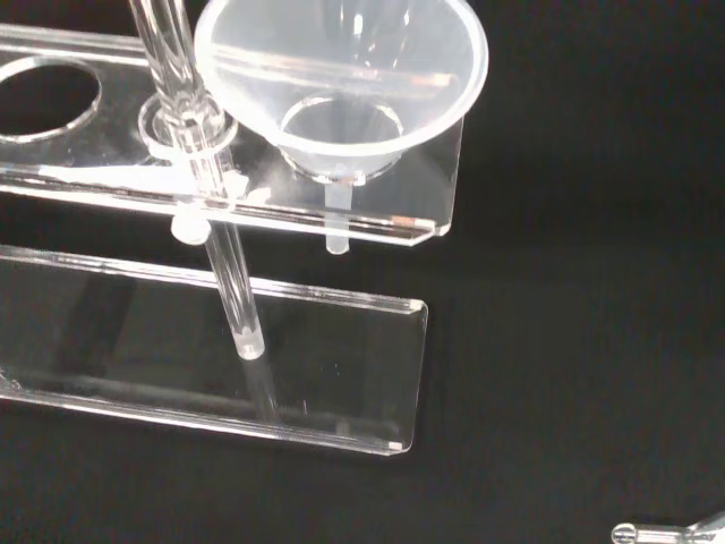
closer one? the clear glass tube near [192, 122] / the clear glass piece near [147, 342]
the clear glass tube

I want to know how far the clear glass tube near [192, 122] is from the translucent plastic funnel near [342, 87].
about 2.2 inches

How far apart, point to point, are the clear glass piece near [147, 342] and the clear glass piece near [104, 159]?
about 7.2 inches

